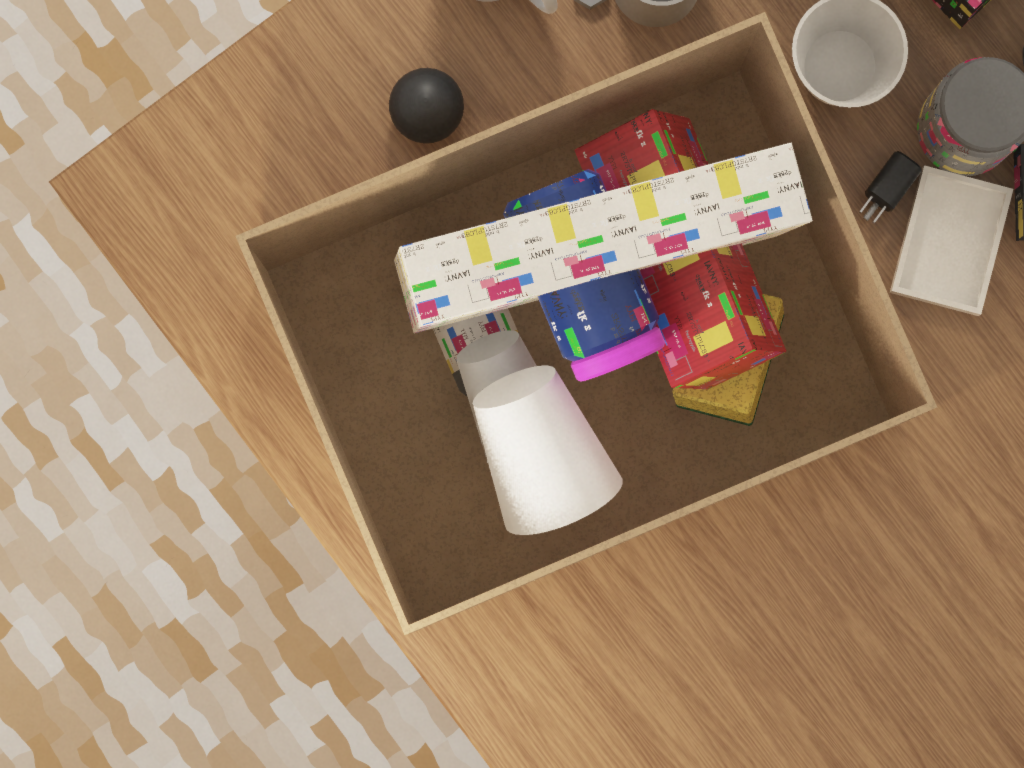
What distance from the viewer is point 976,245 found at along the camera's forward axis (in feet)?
8.328

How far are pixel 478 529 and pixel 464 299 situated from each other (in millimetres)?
283

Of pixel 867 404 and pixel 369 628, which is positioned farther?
pixel 369 628

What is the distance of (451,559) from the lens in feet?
8.273

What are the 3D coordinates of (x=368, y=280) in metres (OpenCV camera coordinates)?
(-0.109, -0.078, 2.536)

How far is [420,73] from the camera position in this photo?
250.2 cm

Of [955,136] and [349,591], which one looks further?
[349,591]

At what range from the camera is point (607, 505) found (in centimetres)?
252.5

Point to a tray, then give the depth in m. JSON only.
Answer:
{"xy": [951, 240], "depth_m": 2.539}

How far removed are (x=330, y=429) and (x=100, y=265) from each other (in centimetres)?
77.5

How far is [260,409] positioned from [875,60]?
1.762 feet

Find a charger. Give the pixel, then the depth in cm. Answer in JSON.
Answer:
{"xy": [891, 184], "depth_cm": 251.5}

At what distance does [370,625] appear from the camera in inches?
122.83

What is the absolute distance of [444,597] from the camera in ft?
8.267

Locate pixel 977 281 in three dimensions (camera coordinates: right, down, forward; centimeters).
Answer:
(35.3, -7.8, 253.7)

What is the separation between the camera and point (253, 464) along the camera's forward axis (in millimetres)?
3130

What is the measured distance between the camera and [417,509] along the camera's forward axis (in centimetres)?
252.4

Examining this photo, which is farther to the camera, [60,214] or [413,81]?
[60,214]

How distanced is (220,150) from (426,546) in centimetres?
34.0
